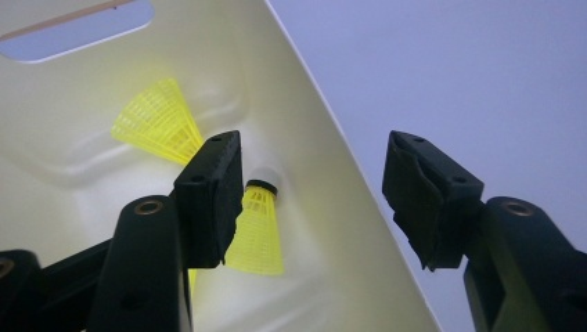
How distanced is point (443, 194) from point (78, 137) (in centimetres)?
27.0

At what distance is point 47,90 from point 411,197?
232 mm

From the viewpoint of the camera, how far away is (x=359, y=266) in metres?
0.256

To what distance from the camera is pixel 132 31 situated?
0.623 ft

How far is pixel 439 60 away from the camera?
31.5cm

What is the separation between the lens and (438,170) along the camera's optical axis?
0.081 metres

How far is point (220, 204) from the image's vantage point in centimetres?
8.2

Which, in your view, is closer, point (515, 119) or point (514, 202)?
point (514, 202)

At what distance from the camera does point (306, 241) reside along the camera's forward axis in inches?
9.98

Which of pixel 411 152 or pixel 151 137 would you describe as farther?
pixel 151 137

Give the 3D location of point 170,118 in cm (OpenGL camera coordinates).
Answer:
(-8.9, 3.5, -21.8)

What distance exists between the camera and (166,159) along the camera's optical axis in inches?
9.98

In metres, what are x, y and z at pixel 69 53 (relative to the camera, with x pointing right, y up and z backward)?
(-0.137, 0.069, -0.183)

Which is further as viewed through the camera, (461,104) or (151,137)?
(461,104)

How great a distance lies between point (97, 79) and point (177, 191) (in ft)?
0.606

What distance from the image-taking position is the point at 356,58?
30.4 cm

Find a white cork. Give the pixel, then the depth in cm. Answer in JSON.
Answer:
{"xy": [265, 176], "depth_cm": 25.6}

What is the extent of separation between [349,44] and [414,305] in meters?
0.253
